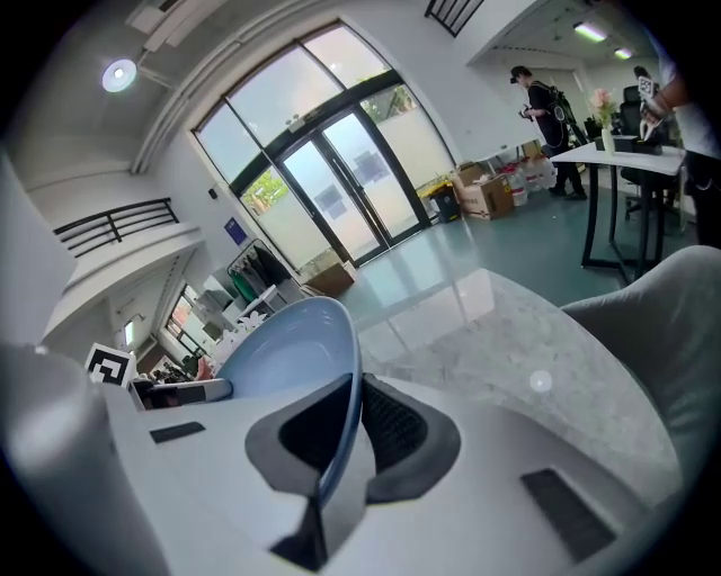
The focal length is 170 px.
The point at (279, 233) appears at a camera distance of 2.85 metres.
The camera's distance to the point at (257, 377) comes out to 0.16 metres.
In camera coordinates, the point at (489, 203) has a depth of 1.69 metres.
The point at (233, 297) and the point at (243, 150) sit about 2.65 metres from each other.
Of the point at (233, 297) and the point at (509, 266), the more remote from the camera is the point at (233, 297).
The distance separating the point at (509, 266) and the point at (489, 203) is roughly 1.13 metres.
As far as I can tell, the point at (341, 179) is 2.44 metres from the camera.
